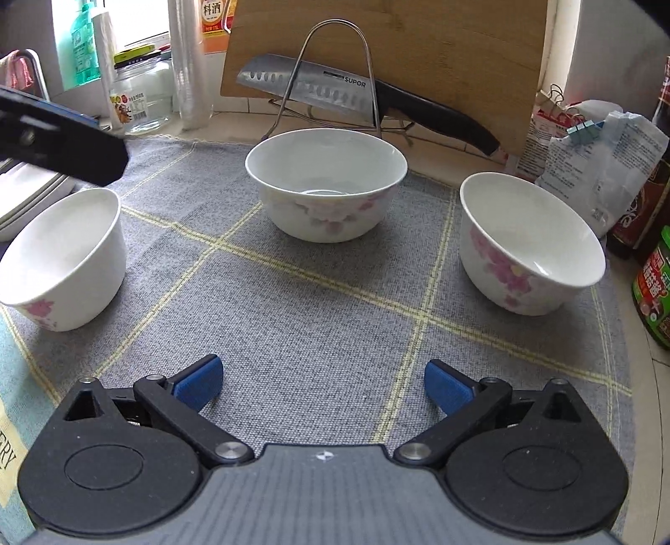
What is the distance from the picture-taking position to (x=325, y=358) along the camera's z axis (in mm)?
159

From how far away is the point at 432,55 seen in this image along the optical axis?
226mm

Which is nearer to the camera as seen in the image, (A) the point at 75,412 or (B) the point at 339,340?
(A) the point at 75,412

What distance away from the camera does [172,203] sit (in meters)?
0.250

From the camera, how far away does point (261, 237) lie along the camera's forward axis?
221 millimetres

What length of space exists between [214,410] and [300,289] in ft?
0.288

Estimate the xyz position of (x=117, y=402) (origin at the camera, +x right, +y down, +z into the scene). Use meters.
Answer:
(-0.060, 0.033, 0.072)

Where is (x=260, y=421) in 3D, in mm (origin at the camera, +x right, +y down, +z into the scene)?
(-30, 62, 135)

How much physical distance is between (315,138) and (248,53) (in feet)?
0.609

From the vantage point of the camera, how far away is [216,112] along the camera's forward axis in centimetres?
43.8

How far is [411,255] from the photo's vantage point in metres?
0.210

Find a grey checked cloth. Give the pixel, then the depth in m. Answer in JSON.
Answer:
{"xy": [318, 310], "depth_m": 0.179}

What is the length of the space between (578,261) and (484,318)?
0.276 feet

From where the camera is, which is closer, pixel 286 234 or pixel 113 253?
pixel 113 253

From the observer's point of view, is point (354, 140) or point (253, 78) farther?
point (253, 78)

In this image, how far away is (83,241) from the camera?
0.634 ft

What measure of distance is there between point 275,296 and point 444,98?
0.244 meters

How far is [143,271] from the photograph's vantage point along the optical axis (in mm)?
197
